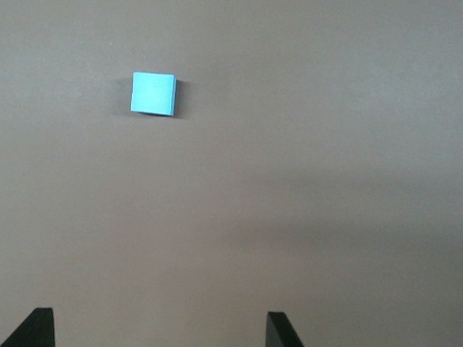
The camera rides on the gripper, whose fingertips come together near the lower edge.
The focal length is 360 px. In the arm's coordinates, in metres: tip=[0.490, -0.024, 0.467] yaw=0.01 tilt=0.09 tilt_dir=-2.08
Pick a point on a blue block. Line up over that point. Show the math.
Blue block: pixel (154, 94)
Where the gripper would land: (189, 187)
Error right in the picture ≈ -0.047 m
Error up in the picture ≈ 0.150 m
Picture right, in the arm's axes = (cos(yaw), sin(yaw)) = (cos(0.01), sin(0.01)) = (1.000, 0.010)
Picture up, in the arm's axes = (-sin(yaw), cos(yaw)) = (-0.010, 1.000)
Move = error right × picture right + error up × picture up = -0.047 × (1.000, 0.010) + 0.150 × (-0.010, 1.000) = (-0.049, 0.150) m
Goal = tip + move = (0.490, -0.024) + (-0.049, 0.150) = (0.441, 0.126) m
Distance to move = √((-0.049)² + 0.150²) = 0.158 m
Lined up to begin with (within 0.02 m)? 0.158 ≥ 0.02, so no
